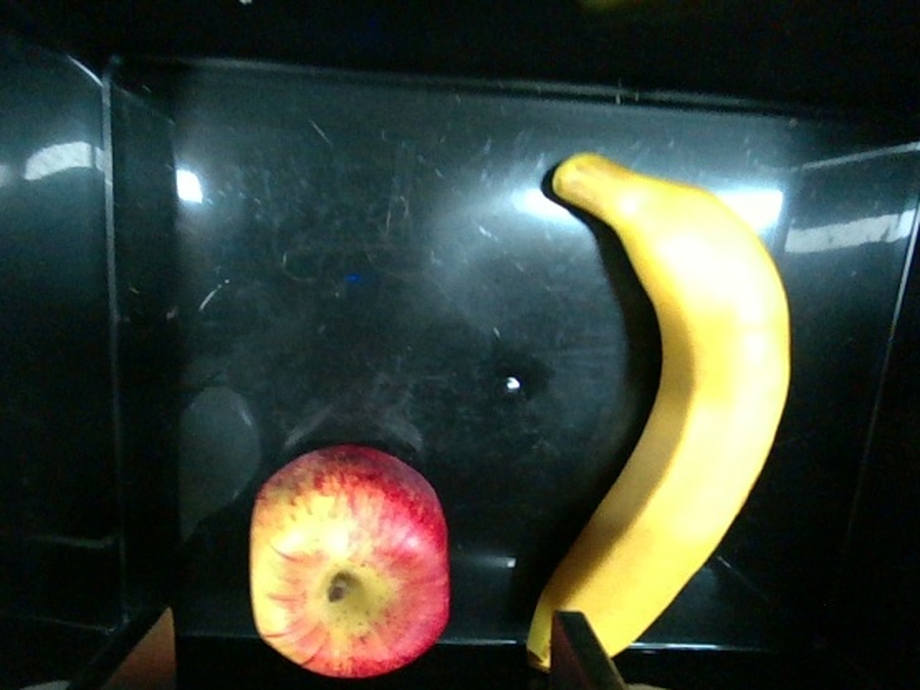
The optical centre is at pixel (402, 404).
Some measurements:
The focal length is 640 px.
How is the apple positioned relative to the camera? Give its x, y, z in centimeters, where the axes are x right, y down, z forward.
[-1.6, 4.5, 18.9]
Suppose the camera sits at the origin with axes x right, y down, z forward. Where, in centimeters, is the banana?
[9.7, -0.2, 21.6]
